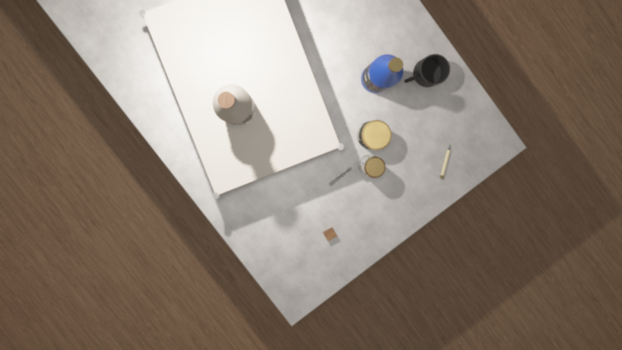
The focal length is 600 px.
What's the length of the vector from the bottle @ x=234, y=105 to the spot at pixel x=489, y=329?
Approx. 174 centimeters

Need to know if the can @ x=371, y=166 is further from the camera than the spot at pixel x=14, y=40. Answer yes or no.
No

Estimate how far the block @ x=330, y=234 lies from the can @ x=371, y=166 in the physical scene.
Approx. 23 centimeters

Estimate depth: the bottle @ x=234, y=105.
Approx. 110 centimeters

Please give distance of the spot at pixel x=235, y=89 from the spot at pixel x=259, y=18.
Approx. 28 centimeters

